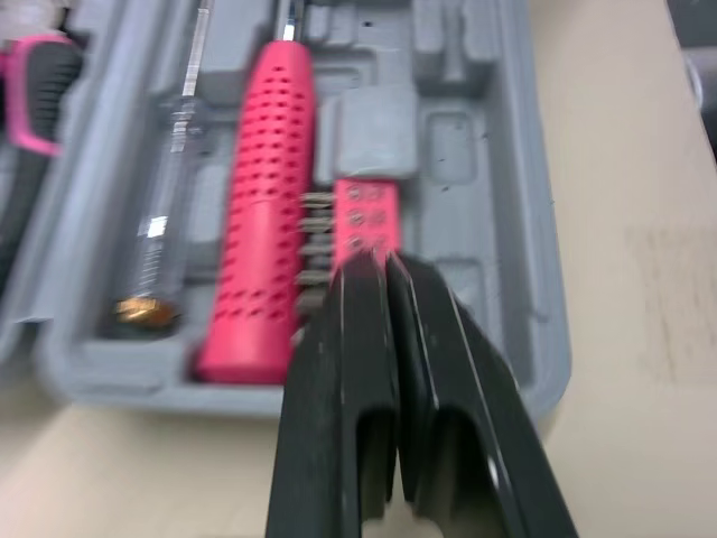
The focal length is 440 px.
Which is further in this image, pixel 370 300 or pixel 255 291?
pixel 255 291

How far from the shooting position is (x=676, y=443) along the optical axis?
0.327 feet

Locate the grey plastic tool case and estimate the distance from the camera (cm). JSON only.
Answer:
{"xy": [494, 167], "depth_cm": 12.3}

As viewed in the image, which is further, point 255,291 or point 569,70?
point 569,70

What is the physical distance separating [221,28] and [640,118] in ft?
0.451

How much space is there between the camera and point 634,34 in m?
0.154

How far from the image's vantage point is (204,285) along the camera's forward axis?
0.396 ft

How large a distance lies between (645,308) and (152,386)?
12.4cm

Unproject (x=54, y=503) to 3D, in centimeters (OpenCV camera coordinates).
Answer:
(-7.6, 5.9, 10.7)

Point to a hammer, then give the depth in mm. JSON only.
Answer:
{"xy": [262, 213], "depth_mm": 113}

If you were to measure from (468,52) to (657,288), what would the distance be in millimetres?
85

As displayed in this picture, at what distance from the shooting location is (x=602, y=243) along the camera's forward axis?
0.122 metres

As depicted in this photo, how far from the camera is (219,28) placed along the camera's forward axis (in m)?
0.138

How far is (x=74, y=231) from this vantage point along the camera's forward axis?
0.357 ft

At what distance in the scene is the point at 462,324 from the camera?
67mm

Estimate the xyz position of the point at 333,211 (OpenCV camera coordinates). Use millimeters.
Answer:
(-7, -15, 115)

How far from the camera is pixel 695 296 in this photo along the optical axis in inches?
4.48

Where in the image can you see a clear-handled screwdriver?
(167, 191)

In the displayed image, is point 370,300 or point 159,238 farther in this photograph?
point 159,238

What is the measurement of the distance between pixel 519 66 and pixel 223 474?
0.442ft
